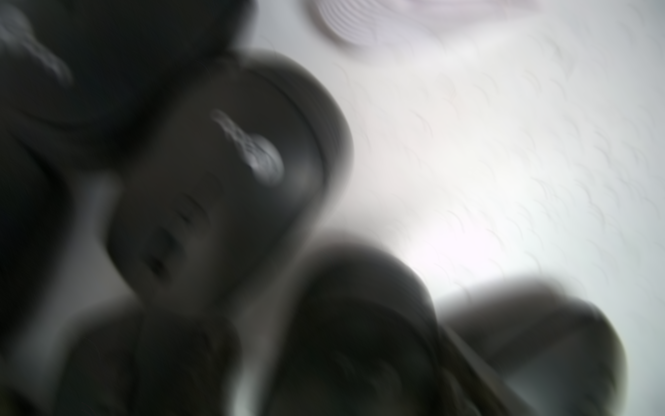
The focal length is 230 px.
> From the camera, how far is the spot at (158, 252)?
7.7 centimeters
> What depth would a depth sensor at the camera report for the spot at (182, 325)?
8.8 centimeters
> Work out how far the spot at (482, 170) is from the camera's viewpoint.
10.7 centimeters
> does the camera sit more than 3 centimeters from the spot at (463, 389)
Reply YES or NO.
YES
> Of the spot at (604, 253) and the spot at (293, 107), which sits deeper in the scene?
the spot at (604, 253)
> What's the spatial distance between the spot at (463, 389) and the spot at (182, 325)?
9.9 centimeters
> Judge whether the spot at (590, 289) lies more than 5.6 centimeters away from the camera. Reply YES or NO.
YES
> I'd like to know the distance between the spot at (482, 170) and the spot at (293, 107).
9.0 centimeters
